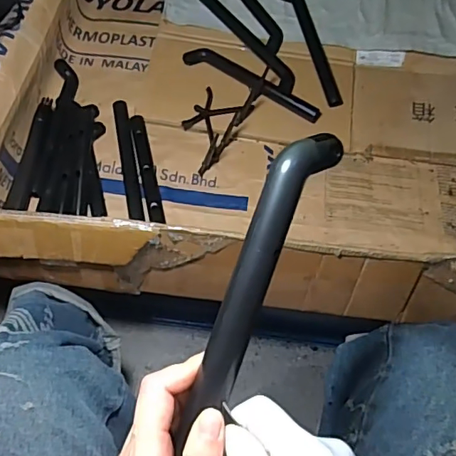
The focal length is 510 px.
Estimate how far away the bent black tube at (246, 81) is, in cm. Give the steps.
Endpoints: (186, 52), (321, 115)
Real span ≈ 24.4 cm
Apparent span = √((321 - 186)² + (115 - 52)²) = 149 px
Depth = focal length × real span / apparent span = 510 × 24.4 / 149 = 83.5 cm
